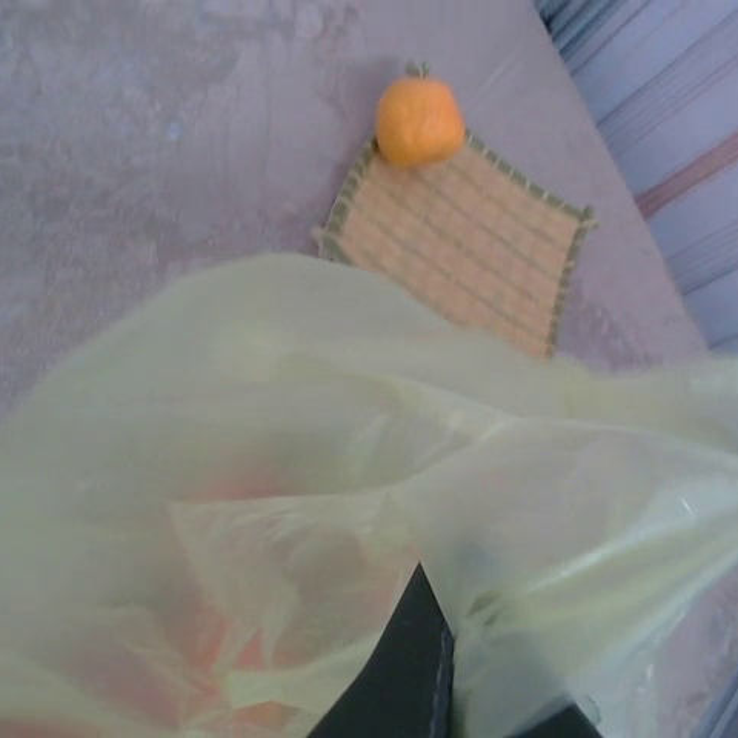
Would the lone fruit at pixel (418,122) make it through a 10 centimeters-wide passage? Yes.
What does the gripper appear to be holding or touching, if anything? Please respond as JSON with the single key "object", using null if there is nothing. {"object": "translucent yellowish plastic bag"}
I'd like to know the distance between the mat at pixel (462,237) and the lone fruit at pixel (418,122). Use cm. Just the number. 10.0
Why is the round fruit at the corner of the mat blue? The round fruit at the corner of the mat is orange, not blue.
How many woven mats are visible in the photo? One woven mat
